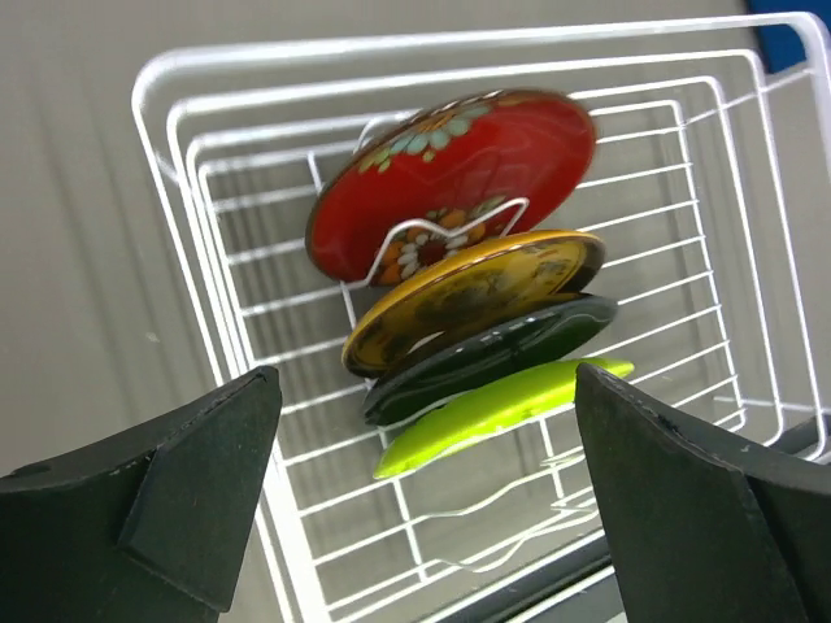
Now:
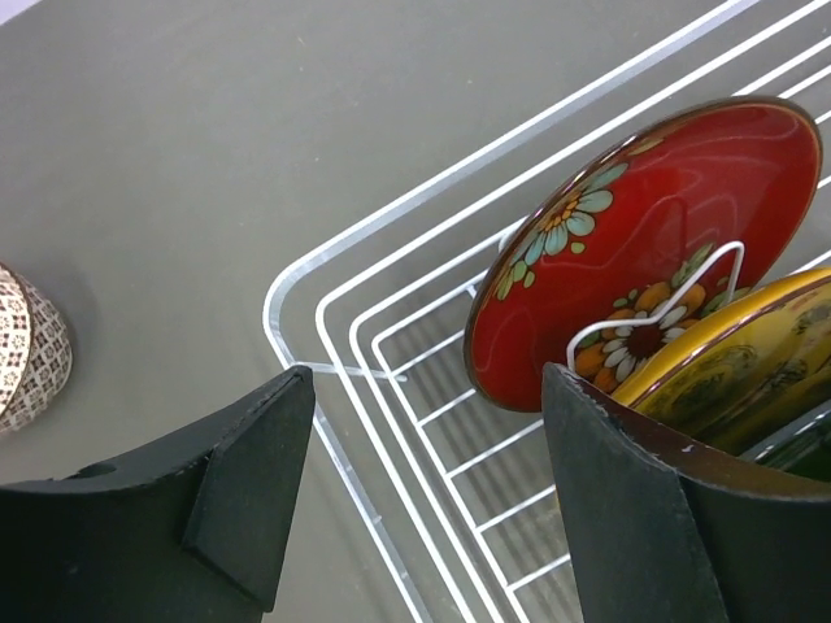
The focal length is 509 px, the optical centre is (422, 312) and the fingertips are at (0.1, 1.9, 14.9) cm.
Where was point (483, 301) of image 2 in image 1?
[349, 168]
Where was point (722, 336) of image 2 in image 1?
[494, 255]
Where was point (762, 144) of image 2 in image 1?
[565, 136]
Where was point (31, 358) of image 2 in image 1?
out of view
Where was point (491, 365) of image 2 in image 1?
[324, 230]
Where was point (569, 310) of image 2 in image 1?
[391, 208]
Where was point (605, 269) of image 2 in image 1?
[428, 185]
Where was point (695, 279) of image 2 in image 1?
[485, 218]
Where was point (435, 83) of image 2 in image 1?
out of view
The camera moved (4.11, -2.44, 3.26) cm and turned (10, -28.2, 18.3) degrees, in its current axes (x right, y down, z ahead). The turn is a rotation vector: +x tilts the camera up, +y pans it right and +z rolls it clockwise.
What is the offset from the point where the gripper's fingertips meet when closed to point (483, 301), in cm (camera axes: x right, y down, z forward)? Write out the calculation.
In image 1: (349, 168)
Lens distortion: small
Corrected for the turn = (349, 168) rotated by (-10, 28.2, -18.3) degrees = (573, 247)
Parallax in x = 573 - 483 = 90 px
Pixels from centre = 573 - 422 = 151 px
Depth = (focal length * move right - pixels from centre * move ahead) / parallax = (509 * 4.11 - 151 * 3.26) / 90 = (2091.99 - 492.26) / 90 = 1599.73 / 90 = 17.8 cm
Right of the camera = (x - centre x) * depth / focal length = (483 - 422) * 17.8 / 509 = 2.1 cm
Down from the camera = (y - centre y) * depth / focal length = (301 - 312) * 17.8 / 509 = -0.4 cm
From the fingertips = (right, down, depth) - fingertips = (2.1, -0.4, 17.8) - (0.1, 1.9, 14.9) = (2.0, -2.3, 2.9) cm
Between the fingers? no
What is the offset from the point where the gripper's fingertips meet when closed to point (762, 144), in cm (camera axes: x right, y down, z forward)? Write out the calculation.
In image 1: (565, 136)
Lens distortion: too large to triangulate
Depth by eye ~ 17.0 cm
Right of the camera ~ 11.5 cm
Down from the camera ~ -5.7 cm
From the fingertips = (right, down, depth) - fingertips = (11.5, -5.7, 17.0) - (0.1, 1.9, 14.9) = (11.4, -7.6, 2.1) cm
Between the fingers? no
